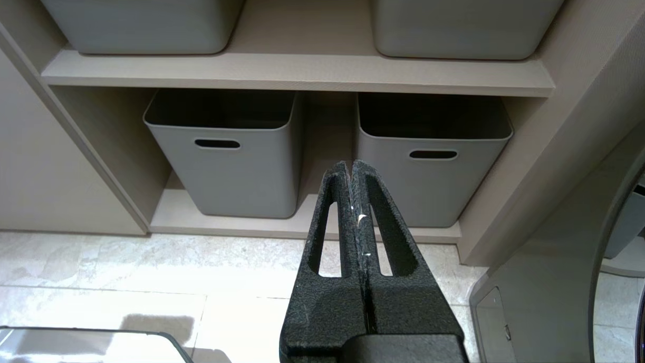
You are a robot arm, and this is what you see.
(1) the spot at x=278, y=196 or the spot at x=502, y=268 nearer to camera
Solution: the spot at x=502, y=268
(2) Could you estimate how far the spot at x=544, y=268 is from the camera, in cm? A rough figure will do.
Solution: 48 centimetres
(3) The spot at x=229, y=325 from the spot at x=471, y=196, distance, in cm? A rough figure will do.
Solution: 57 centimetres
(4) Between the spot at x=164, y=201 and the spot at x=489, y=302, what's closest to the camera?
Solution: the spot at x=489, y=302
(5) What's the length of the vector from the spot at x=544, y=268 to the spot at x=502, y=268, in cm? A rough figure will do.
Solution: 13 centimetres
